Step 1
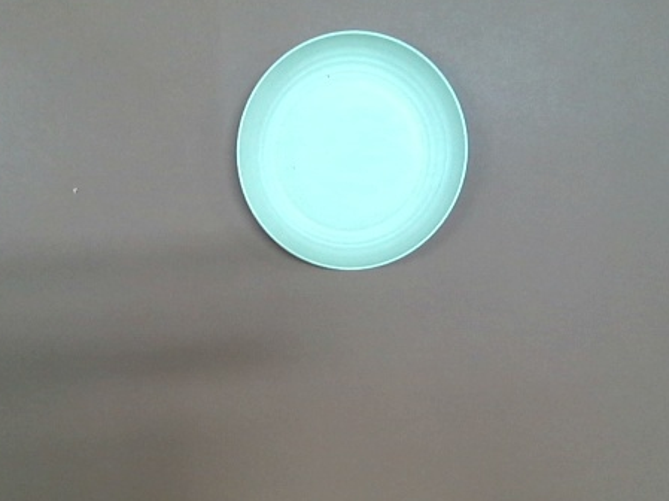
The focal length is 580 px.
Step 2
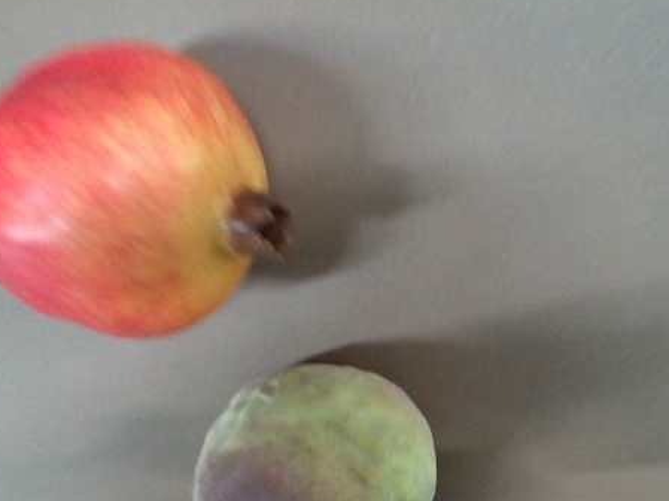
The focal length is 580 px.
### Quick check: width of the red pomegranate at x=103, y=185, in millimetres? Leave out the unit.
71

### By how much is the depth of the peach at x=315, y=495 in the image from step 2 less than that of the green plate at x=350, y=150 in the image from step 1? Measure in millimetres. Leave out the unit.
435

